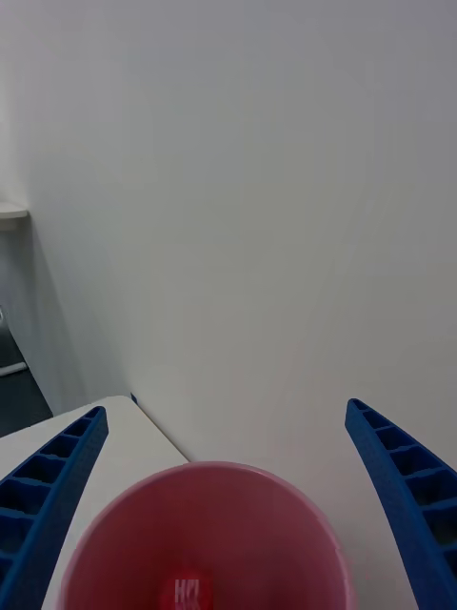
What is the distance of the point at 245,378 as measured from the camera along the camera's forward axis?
45.6 cm

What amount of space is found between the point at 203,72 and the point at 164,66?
80 mm

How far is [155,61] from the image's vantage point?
0.449 m

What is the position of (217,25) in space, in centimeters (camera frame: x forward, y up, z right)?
(35.8, 27.4, -0.7)

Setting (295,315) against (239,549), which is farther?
(295,315)

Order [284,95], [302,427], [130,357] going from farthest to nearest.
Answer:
[130,357] → [302,427] → [284,95]

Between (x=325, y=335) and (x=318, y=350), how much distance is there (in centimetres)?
1.8

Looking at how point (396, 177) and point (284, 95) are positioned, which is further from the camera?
point (284, 95)

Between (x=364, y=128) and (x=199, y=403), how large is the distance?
42.1cm

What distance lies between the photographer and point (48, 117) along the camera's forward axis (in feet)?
2.607

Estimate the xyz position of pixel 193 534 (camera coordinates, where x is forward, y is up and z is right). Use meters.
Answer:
(0.298, -0.182, -0.025)

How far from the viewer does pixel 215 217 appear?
0.428 meters

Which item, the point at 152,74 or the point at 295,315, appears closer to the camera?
the point at 295,315

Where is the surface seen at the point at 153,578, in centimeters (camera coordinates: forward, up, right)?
(28.3, -20.7, -5.4)

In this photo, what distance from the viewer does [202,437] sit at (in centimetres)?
57.8

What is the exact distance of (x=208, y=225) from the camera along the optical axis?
1.453ft

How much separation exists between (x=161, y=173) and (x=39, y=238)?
729 mm

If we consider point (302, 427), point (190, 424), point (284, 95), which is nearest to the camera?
point (284, 95)

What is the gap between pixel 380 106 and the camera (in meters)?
0.258

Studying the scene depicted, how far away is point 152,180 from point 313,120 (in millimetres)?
277

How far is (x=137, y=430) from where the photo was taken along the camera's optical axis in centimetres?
66.8

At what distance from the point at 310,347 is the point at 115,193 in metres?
0.436

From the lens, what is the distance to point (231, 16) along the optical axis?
1.121 ft
